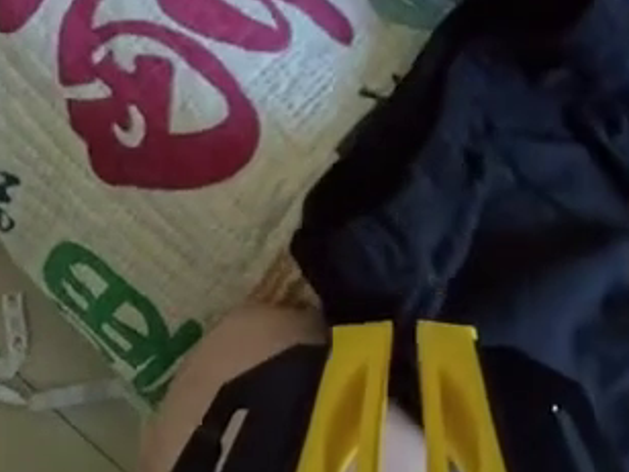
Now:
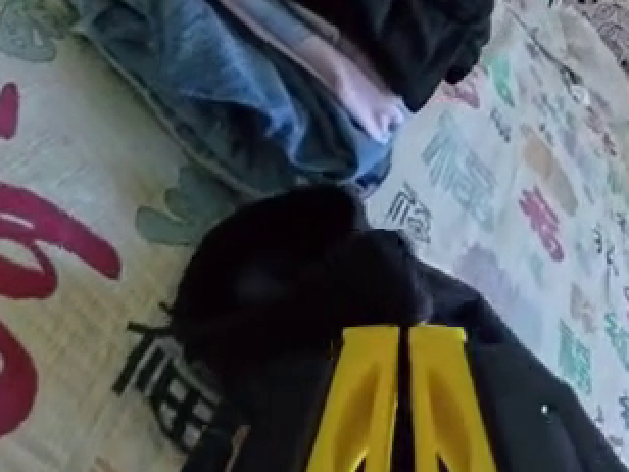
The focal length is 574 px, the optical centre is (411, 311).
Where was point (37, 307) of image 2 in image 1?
[268, 61]
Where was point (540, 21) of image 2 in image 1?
out of view
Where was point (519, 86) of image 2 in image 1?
out of view
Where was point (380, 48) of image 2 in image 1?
out of view
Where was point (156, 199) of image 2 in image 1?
out of view
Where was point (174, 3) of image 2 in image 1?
out of view
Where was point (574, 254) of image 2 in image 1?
out of view
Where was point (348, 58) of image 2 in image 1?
out of view
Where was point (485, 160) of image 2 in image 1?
out of view
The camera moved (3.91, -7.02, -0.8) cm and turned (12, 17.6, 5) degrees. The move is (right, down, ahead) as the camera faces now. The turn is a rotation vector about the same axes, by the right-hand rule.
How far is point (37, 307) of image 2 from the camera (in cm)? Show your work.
Same point in image 1: (268, 61)
Lens distortion: too large to triangulate
Depth ~ 31.1 cm
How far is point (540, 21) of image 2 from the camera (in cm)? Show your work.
Same point in image 1: out of view, so can't triangulate
Depth ~ 173.9 cm
